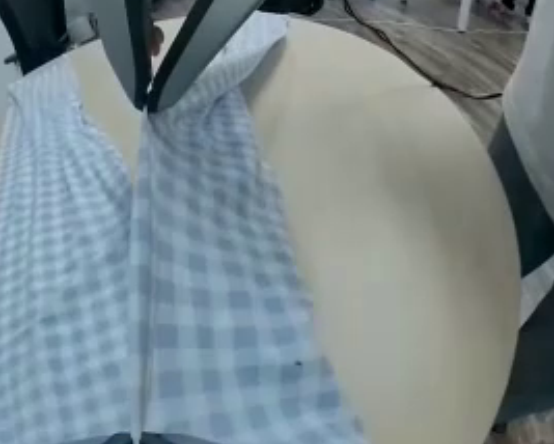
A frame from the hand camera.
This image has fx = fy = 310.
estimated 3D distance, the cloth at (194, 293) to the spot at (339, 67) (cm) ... 39.4
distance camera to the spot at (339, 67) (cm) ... 46.3
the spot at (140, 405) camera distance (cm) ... 16.7
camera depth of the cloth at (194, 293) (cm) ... 21.7
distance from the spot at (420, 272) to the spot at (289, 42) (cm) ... 43.0
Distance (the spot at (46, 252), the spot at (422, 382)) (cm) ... 33.3
